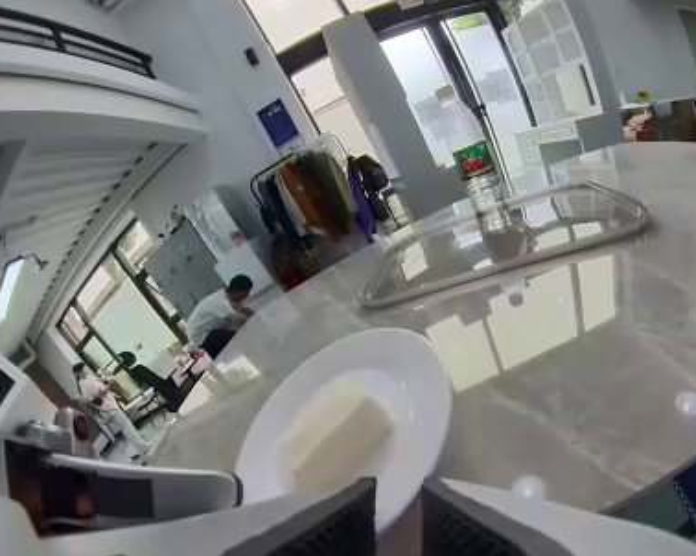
Which lies at a shorter distance from the camera: point (247,207) or point (628,280)?
Answer: Point (628,280).
If you stretched a string from point (175,339) straight to point (628,280), how long would it be?
Answer: 4.98 m.
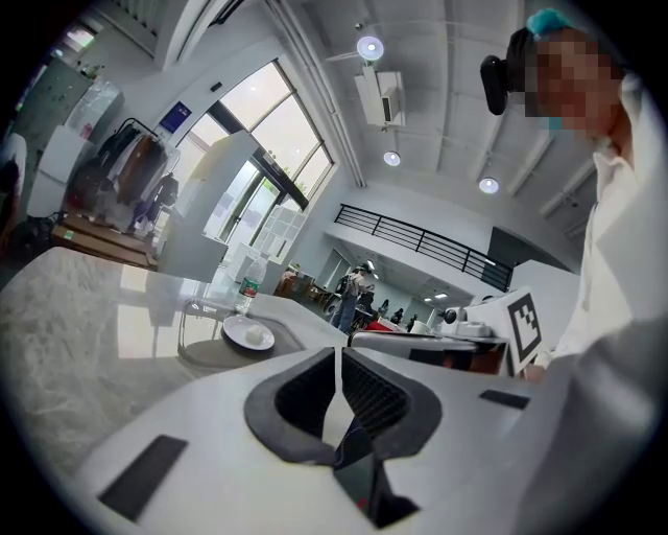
Which lies at a shorter distance from the camera: point (263,303) or point (301,274)?
Answer: Point (263,303).
If you stretched a string from point (263,303) straight to point (302,190), how long would it be?
Answer: 4.40 m.
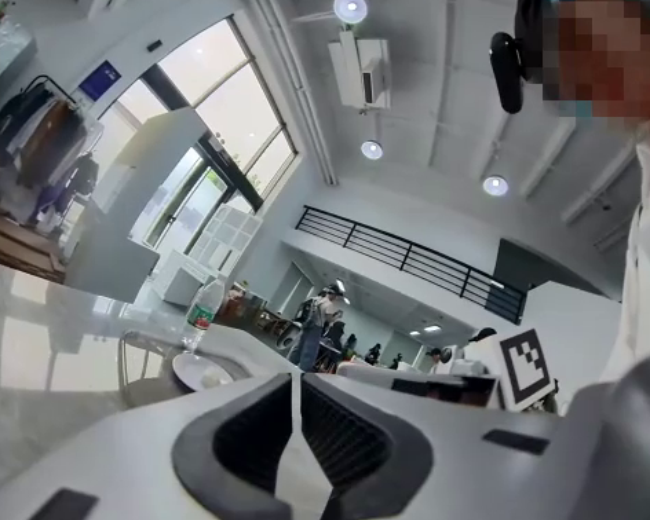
Which lies at a shorter distance from the camera: point (244,205) or point (171,196)?
Answer: Point (171,196).
If you stretched a string from point (171,196) straight to point (249,143), how long would it be?
Answer: 1.98 m.
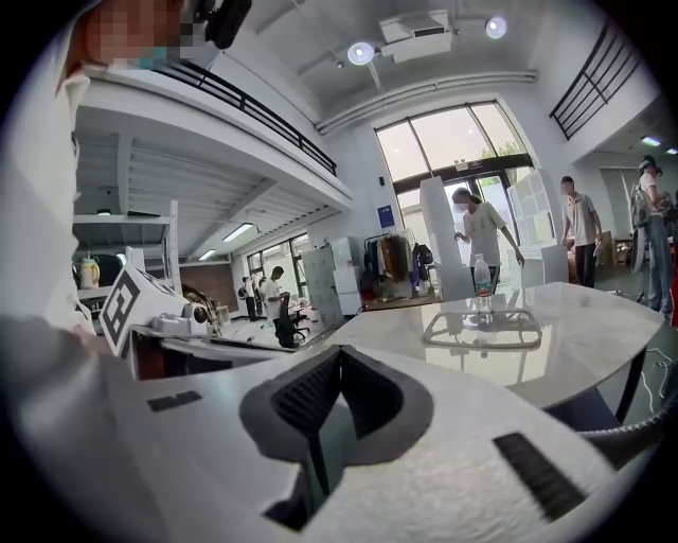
Which lies at a shorter distance from the camera: point (255,216) or point (248,209)?
Answer: Point (248,209).
If you stretched a string from point (350,248) straight to point (308,277), how long would it be?
Answer: 1.24 m.
